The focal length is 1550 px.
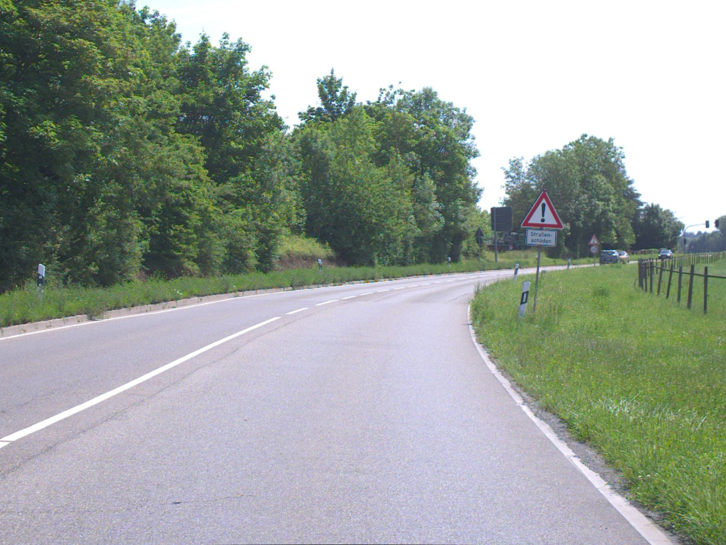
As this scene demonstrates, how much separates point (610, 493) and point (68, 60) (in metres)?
39.4

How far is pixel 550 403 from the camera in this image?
50.5 feet

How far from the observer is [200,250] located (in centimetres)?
6241

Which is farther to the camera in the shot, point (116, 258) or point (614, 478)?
point (116, 258)

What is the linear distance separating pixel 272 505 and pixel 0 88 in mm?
34317

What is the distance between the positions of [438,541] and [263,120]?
216ft

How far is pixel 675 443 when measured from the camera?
10.5 metres

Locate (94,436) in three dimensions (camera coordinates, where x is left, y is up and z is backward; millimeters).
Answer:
(2062, -1248, -11906)

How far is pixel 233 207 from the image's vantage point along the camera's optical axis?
211 feet

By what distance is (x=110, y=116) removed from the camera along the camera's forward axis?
44.6 meters

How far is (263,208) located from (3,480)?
6066 centimetres

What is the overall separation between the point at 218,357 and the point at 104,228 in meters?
25.8

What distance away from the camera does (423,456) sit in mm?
11233

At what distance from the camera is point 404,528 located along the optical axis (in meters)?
8.41

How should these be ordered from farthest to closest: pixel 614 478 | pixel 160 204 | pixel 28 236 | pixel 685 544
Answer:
pixel 160 204, pixel 28 236, pixel 614 478, pixel 685 544

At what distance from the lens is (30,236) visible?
40996 millimetres

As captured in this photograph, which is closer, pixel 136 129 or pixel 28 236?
pixel 28 236

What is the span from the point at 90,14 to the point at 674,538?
36.8m

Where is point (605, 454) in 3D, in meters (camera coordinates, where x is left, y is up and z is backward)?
(-1.81, -1.34, -11.60)

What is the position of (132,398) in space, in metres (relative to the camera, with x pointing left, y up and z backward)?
(2.25, -1.21, -15.11)

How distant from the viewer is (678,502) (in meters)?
8.84

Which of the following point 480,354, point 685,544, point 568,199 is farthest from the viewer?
point 568,199

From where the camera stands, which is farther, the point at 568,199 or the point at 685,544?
the point at 568,199
